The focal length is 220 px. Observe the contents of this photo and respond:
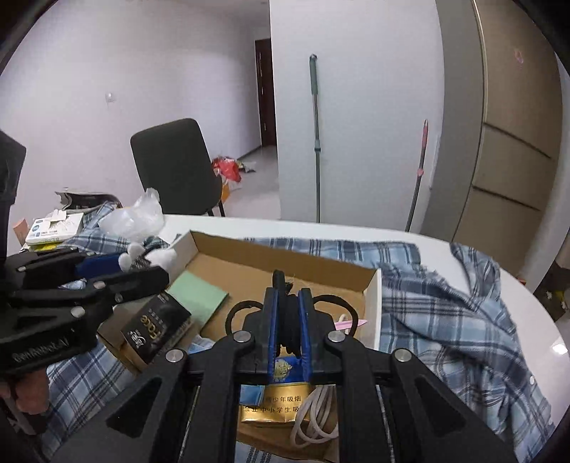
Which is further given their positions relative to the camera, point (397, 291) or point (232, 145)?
point (232, 145)

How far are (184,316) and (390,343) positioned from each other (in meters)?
0.194

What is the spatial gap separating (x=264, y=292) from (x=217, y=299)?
2.05 inches

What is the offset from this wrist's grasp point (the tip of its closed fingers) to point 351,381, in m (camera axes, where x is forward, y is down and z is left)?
(-0.074, 0.009, -0.020)

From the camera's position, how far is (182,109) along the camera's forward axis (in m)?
1.853

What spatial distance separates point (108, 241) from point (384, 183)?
4.174 feet

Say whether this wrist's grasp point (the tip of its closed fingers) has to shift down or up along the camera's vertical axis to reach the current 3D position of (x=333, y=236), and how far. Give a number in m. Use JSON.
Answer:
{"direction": "up", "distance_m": 0.039}

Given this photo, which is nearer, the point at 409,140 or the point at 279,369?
the point at 279,369

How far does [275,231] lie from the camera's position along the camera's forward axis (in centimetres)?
34.9

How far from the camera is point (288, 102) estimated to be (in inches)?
41.49

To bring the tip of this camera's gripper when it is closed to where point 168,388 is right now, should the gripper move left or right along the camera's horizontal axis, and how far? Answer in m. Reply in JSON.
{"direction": "left", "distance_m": 0.037}

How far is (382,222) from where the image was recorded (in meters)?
1.284

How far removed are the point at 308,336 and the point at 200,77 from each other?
9.343ft

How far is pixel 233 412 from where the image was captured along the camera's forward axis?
0.154 ft

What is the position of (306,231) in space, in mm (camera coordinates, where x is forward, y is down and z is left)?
(344, -10, -37)

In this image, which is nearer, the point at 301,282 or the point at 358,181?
the point at 301,282

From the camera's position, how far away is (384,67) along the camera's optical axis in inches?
30.51

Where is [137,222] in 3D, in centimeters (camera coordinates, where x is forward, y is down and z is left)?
(32.2, -2.7, 25.5)

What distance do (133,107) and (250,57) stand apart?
8.426ft

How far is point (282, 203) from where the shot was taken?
143.5 cm

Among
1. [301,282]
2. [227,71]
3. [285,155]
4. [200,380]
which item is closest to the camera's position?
[200,380]

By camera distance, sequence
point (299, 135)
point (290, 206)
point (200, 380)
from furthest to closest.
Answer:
point (290, 206) > point (299, 135) > point (200, 380)

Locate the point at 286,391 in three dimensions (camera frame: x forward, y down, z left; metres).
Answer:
(0.134, 0.114, -0.002)

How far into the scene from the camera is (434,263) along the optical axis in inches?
10.50

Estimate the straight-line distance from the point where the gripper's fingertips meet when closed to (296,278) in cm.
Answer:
12.2

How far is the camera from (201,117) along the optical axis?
2188 millimetres

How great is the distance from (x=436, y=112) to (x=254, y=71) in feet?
11.349
